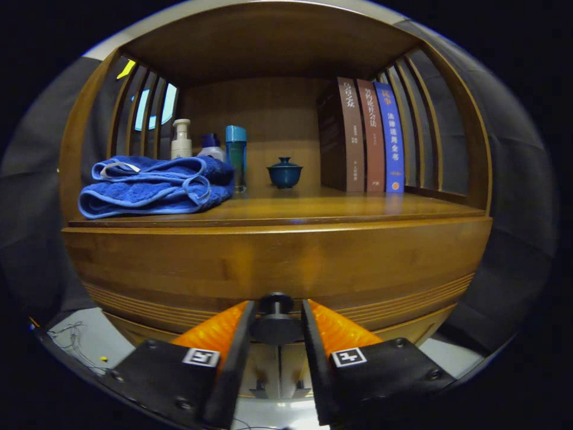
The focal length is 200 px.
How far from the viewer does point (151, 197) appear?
150 mm

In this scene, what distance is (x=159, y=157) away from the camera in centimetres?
35.7

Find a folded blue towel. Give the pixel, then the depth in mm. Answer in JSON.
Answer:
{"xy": [153, 188], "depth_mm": 154}

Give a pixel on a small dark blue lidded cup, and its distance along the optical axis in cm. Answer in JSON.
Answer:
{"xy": [285, 174], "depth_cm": 35.7}

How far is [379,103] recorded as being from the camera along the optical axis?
0.918 ft

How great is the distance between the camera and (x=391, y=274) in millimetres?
140

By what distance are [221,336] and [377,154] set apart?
360 mm

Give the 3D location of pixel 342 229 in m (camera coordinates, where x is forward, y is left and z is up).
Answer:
(0.133, -0.039, -0.011)

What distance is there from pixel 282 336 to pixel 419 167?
0.359 metres

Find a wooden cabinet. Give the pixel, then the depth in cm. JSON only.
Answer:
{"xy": [276, 263], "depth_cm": 13.2}

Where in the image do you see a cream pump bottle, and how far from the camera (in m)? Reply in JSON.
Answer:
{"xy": [181, 140], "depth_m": 0.318}

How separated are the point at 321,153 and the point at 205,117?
32.0 centimetres

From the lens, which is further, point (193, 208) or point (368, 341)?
point (193, 208)

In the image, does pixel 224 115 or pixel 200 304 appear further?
pixel 224 115

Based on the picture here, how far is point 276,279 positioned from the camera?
0.135 meters

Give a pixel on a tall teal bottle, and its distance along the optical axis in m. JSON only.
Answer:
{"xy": [236, 156], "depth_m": 0.332}

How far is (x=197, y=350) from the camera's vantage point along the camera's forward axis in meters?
0.059

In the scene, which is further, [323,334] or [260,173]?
[260,173]

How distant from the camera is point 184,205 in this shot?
6.62 inches

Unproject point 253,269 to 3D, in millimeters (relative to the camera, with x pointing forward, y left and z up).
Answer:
(132, 23, -44)

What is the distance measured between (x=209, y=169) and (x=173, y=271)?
0.124 meters

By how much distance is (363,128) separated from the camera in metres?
0.300

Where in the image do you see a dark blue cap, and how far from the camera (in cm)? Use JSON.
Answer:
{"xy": [210, 140], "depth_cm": 34.0}
